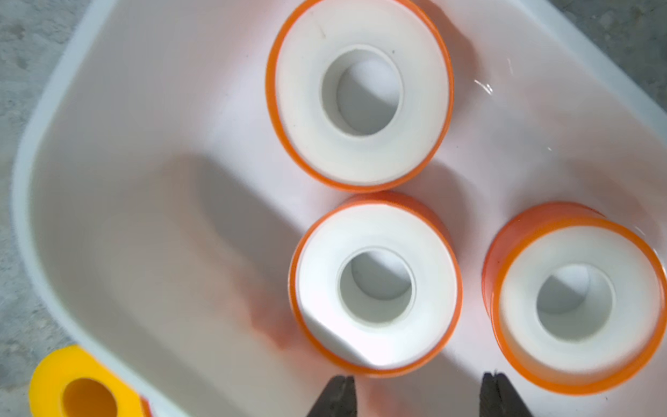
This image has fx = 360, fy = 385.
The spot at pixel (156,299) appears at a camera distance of sixteen centimetres.
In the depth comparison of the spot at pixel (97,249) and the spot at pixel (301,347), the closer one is the spot at pixel (97,249).
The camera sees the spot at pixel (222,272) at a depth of eighteen centimetres.
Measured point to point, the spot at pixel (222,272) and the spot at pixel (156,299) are three centimetres apart.
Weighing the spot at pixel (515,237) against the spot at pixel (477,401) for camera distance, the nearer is the spot at pixel (515,237).
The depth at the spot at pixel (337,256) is fifteen centimetres.
